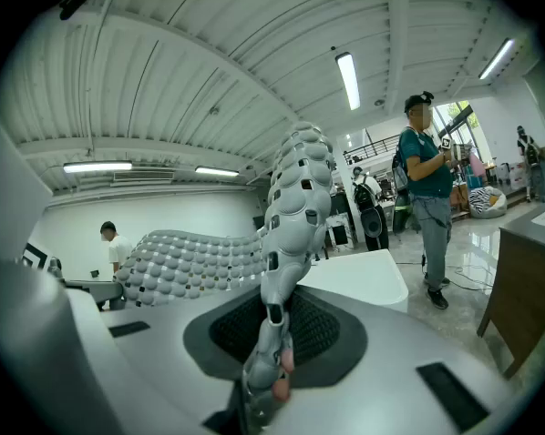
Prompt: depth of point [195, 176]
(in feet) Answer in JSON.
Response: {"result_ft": 11.3}

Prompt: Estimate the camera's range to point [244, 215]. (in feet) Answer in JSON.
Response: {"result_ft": 16.6}

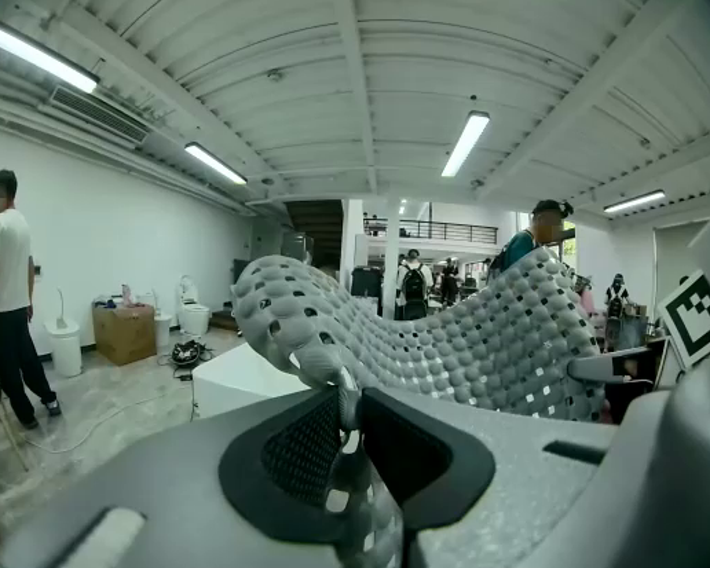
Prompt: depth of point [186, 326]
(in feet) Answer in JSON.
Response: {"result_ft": 9.5}

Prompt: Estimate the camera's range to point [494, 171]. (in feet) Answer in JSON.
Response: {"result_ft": 8.4}

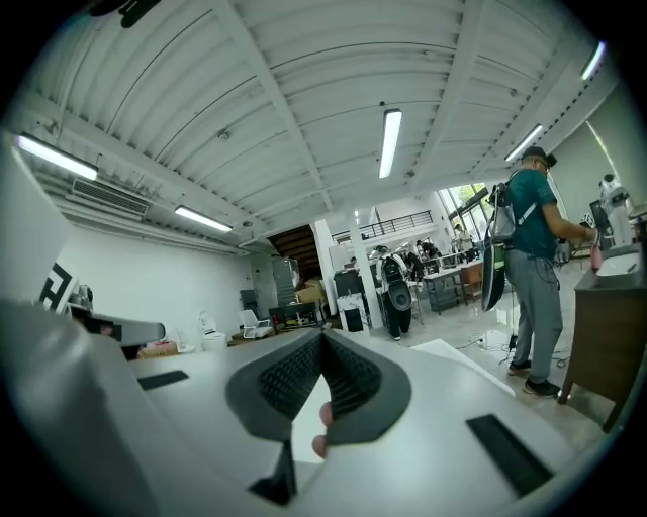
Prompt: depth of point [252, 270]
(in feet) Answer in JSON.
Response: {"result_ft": 15.9}

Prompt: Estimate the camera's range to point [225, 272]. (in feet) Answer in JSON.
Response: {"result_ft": 12.5}

